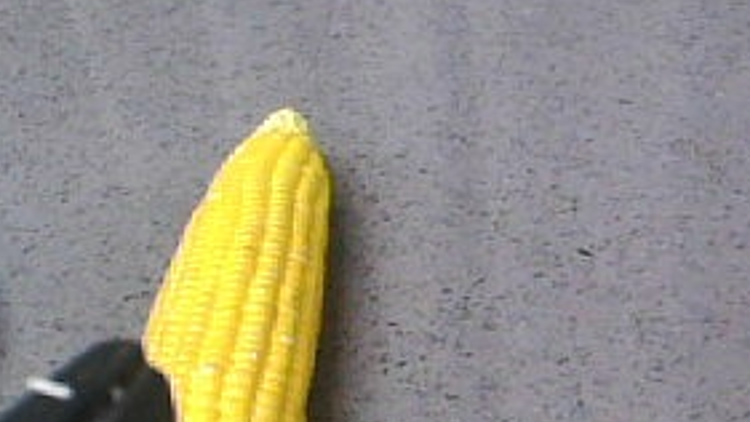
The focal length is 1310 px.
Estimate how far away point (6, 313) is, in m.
0.442
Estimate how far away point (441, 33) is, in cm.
59.1
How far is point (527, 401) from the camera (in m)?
0.402
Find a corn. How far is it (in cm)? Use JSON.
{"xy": [236, 316], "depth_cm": 37.1}
